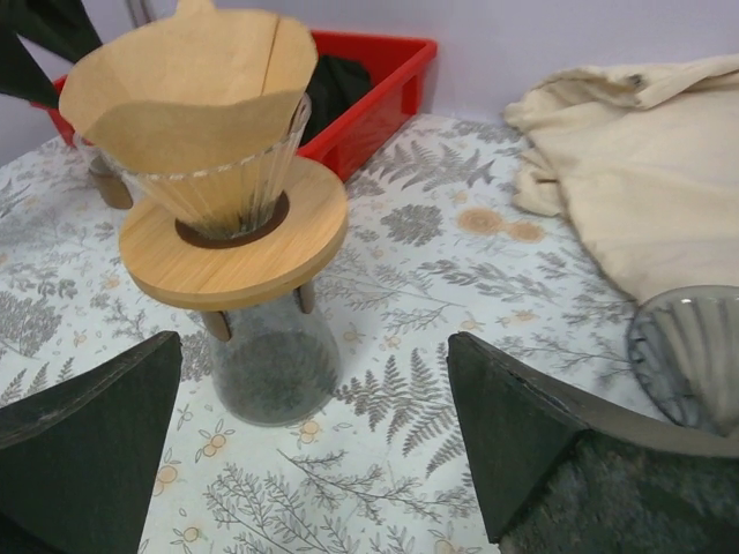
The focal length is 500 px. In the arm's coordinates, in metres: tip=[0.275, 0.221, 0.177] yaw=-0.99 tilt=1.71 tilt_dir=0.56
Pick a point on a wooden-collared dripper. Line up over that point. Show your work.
Wooden-collared dripper: pixel (196, 144)
Going straight down, the gripper lands: below the picture
Gap right in the picture ≈ -0.039 m
Gap up in the picture ≈ 0.072 m
Picture right, in the arm's axes = (cos(yaw), sin(yaw)) = (cos(-0.99), sin(-0.99)) = (0.549, -0.836)
Picture up, in the arm's axes = (-sin(yaw), cos(yaw)) = (0.836, 0.549)
Move = gap right · picture right + gap up · picture up = -0.039 · (0.549, -0.836) + 0.072 · (0.836, 0.549) = (0.039, 0.072) m
Goal = tip + move = (0.275, 0.221) + (0.039, 0.072) = (0.314, 0.293) m
Distance to move = √(0.039² + 0.072²) = 0.082 m
Lined up already (within 0.02 m)? 0.082 ≥ 0.02, so no
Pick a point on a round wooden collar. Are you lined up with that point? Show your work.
Round wooden collar: pixel (207, 279)
Going straight down, the gripper lands: below the picture
Gap right in the picture ≈ -0.052 m
Gap up in the picture ≈ 0.068 m
Picture right, in the arm's axes = (cos(yaw), sin(yaw)) = (cos(-0.99), sin(-0.99)) = (0.549, -0.836)
Picture up, in the arm's axes = (-sin(yaw), cos(yaw)) = (0.836, 0.549)
Move = gap right · picture right + gap up · picture up = -0.052 · (0.549, -0.836) + 0.068 · (0.836, 0.549) = (0.028, 0.081) m
Goal = tip + move = (0.275, 0.221) + (0.028, 0.081) = (0.303, 0.302) m
Distance to move = √(0.028² + 0.081²) = 0.086 m
Lined up (within 0.02 m)? 0.086 ≥ 0.02, so no
